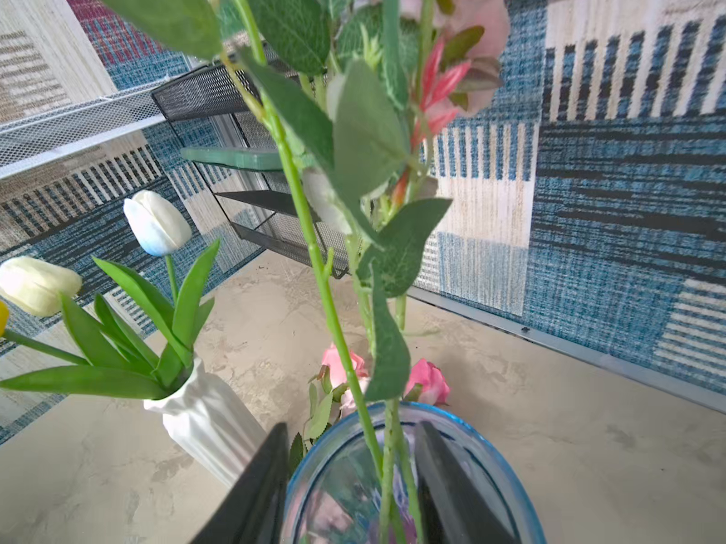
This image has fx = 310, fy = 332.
1. Measuring x from the photo's centre, increasing to the left, is the white ribbed vase's horizontal error positive or negative?
A. positive B. negative
A.
2. Which half of a mirrored copy of this photo contains the white ribbed vase, left or right?
A. right B. left
A.
